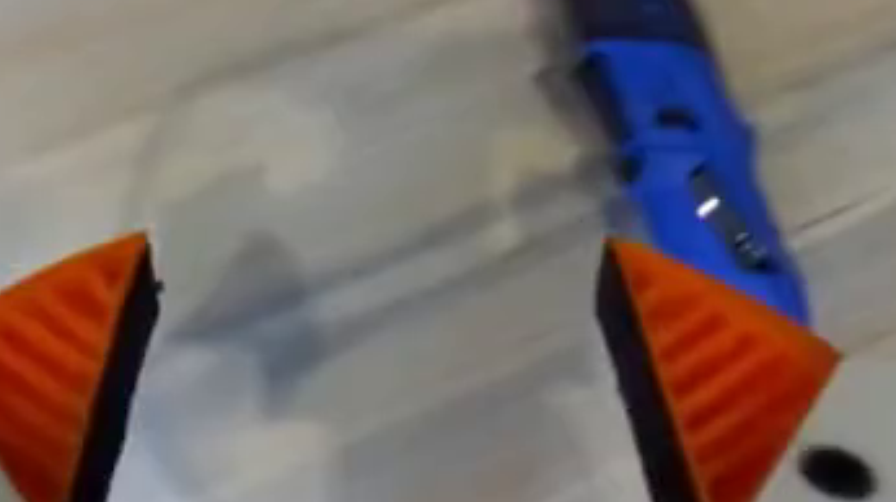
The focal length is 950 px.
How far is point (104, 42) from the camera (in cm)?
36.1
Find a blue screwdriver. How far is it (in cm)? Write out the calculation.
Pixel: (664, 133)
Opposite edges: (606, 151), (729, 95)
Apparent size = sqrt((729 - 606)**2 + (151 - 95)**2) = 135 px
Real size ~ 4.9 cm
Depth = focal length * real size / apparent size = 950 * 4.9 / 135 = 34.5 cm
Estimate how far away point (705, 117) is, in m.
0.36
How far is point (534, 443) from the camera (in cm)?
39.0
